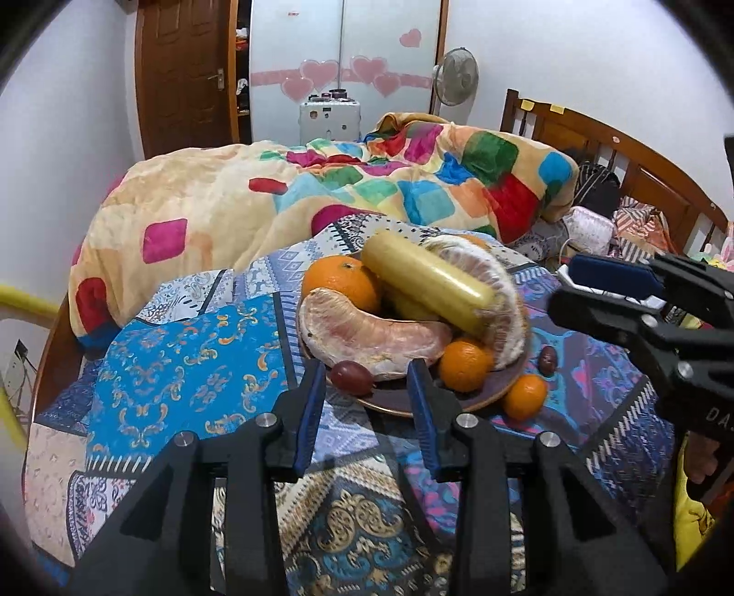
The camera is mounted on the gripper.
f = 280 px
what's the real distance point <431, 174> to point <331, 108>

Looks like 1117 millimetres.

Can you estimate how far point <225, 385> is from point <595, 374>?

Straight line: 319 millimetres.

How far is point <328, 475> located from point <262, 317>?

Straight line: 146 millimetres.

